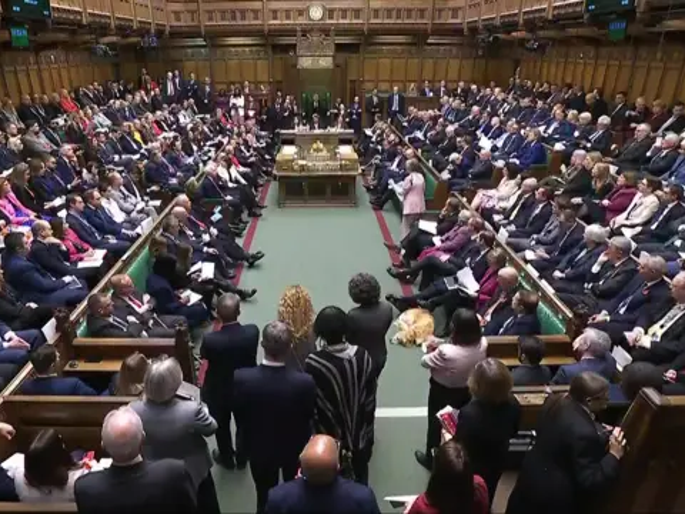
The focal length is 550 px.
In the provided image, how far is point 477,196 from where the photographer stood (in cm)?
840

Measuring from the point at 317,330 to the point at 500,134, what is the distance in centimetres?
1101

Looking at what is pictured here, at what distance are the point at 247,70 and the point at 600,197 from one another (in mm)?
15300

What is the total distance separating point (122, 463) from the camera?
207 cm

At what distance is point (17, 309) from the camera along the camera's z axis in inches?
186

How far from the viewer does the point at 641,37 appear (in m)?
12.3

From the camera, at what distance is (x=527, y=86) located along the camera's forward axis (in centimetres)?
1706

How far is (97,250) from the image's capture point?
6382mm

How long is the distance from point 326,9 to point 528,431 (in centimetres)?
1823

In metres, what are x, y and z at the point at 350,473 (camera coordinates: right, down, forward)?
(0.04, 1.18, 3.04)

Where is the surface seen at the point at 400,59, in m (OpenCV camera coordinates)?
(2.07, -7.14, 20.14)

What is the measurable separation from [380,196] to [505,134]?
10.5 ft

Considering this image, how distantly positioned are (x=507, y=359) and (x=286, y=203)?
7.33 metres

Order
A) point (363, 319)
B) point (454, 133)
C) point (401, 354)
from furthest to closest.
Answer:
point (454, 133) → point (401, 354) → point (363, 319)

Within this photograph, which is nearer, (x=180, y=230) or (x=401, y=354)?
(x=401, y=354)

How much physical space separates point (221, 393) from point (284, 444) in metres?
0.90

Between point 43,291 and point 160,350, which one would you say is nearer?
point 160,350

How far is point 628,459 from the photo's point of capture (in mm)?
2416

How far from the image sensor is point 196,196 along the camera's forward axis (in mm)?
8182

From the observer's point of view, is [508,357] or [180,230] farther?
[180,230]

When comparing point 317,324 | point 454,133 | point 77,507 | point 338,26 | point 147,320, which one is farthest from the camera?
point 338,26

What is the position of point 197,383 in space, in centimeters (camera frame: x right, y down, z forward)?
(-125, 108, 471)

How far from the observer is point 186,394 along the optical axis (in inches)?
113
